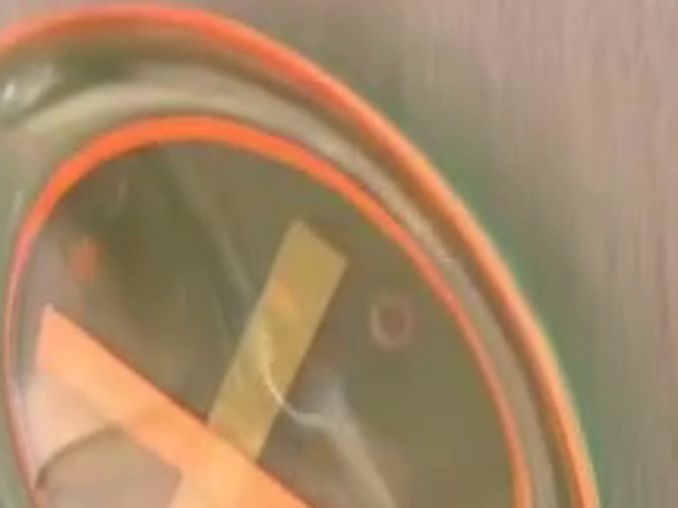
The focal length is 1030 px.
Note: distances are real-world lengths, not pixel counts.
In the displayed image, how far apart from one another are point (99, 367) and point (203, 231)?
0.042 metres

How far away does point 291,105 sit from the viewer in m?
0.161

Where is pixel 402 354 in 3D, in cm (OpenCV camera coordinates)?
(1.0, 1.6, 16.2)

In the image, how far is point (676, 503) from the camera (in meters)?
0.140

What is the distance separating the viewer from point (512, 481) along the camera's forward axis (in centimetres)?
15.2

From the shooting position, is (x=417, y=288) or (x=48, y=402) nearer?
(x=417, y=288)

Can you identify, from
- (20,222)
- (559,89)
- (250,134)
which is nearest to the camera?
(559,89)

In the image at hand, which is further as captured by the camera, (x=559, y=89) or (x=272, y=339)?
(x=272, y=339)

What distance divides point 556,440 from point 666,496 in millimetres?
19

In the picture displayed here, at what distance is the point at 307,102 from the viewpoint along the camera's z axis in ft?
0.518

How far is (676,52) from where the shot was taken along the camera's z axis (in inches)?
5.13

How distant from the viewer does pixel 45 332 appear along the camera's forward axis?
0.701 feet

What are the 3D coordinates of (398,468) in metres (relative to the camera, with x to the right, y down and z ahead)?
(0.010, 0.035, 0.166)

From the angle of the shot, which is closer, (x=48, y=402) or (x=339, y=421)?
(x=339, y=421)

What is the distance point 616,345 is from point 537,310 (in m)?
0.013

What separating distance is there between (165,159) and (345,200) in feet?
0.126

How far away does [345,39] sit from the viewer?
0.533 ft

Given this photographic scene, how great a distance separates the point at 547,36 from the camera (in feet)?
0.464

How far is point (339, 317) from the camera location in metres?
0.168

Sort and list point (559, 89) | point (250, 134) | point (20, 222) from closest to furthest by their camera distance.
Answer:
1. point (559, 89)
2. point (250, 134)
3. point (20, 222)

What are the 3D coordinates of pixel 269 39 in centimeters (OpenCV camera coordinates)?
(-1.0, -3.4, 17.2)

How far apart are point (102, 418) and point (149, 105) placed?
65 mm

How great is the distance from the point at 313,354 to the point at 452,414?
28mm
